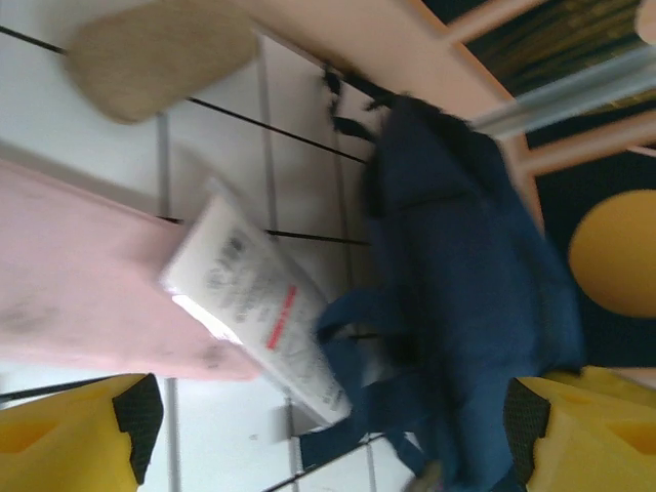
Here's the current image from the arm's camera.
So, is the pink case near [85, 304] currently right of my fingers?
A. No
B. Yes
A
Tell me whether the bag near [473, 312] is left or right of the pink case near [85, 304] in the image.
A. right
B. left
A
